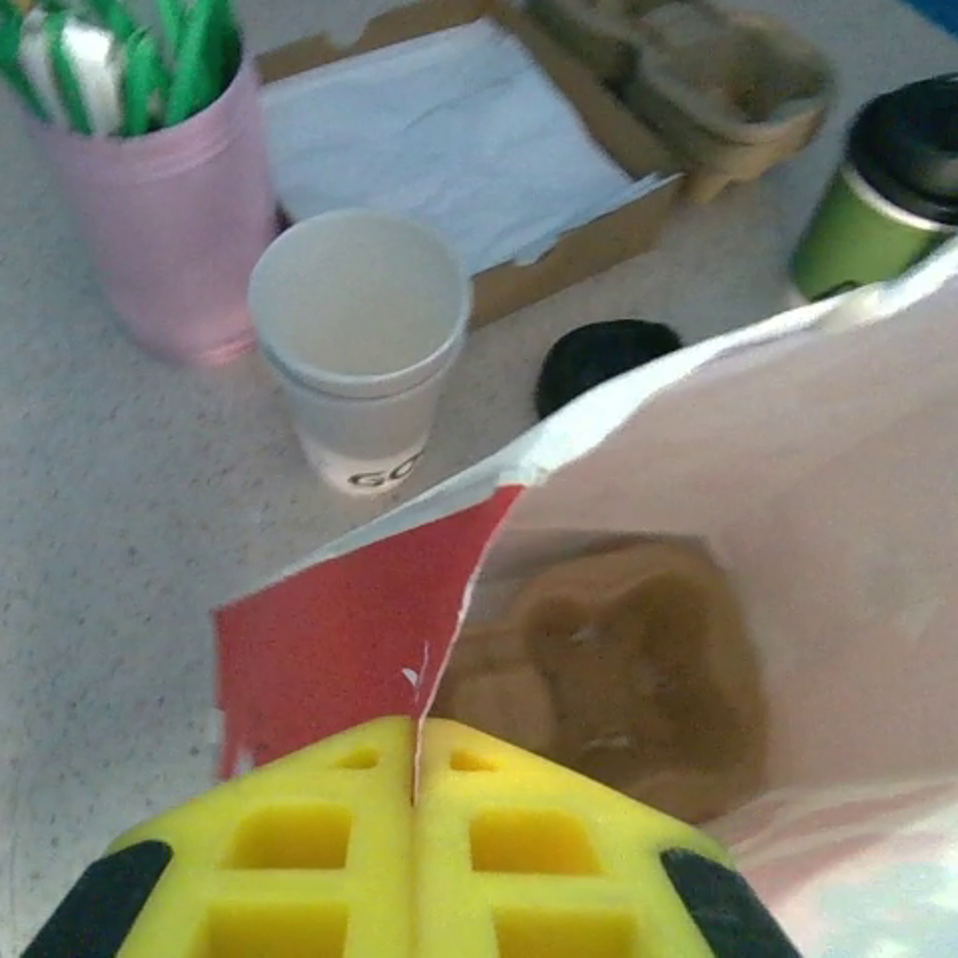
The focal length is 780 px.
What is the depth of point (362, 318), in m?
0.315
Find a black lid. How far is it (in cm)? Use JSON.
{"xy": [603, 360], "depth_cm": 41.1}
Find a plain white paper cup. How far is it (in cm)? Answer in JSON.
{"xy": [360, 340], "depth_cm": 30.7}
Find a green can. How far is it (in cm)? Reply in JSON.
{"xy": [913, 190], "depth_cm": 36.5}
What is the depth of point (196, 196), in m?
0.341
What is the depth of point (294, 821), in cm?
7.1
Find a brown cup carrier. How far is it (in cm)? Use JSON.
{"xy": [623, 669], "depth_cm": 33.5}
